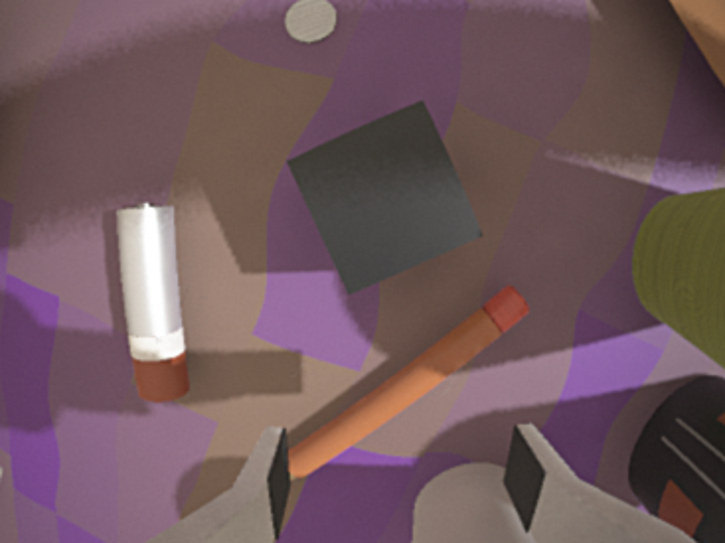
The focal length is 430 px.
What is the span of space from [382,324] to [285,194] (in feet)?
0.19

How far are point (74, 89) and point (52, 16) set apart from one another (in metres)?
0.04

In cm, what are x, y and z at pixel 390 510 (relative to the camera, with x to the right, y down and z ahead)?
(1.2, 10.5, 16.7)

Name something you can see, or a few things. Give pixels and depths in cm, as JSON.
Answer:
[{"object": "battery", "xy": [153, 301], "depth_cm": 13.3}, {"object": "marker", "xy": [409, 382], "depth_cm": 14.4}, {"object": "cube", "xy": [386, 196], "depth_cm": 10.7}, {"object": "coin", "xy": [311, 20], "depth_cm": 13.3}]

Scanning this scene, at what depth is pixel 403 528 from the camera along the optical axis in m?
0.17

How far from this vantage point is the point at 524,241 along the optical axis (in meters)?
0.15

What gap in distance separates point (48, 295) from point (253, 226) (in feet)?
0.34

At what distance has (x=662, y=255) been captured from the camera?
12.3 centimetres

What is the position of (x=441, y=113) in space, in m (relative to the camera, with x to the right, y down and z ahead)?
(0.027, -0.055, 0.140)

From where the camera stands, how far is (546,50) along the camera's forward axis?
0.13 meters

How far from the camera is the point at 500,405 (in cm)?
15.7

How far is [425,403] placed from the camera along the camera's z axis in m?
0.16

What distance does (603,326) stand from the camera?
15.1cm

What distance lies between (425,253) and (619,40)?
125mm

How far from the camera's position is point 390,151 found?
0.345 ft

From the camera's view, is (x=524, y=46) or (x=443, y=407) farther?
(x=443, y=407)
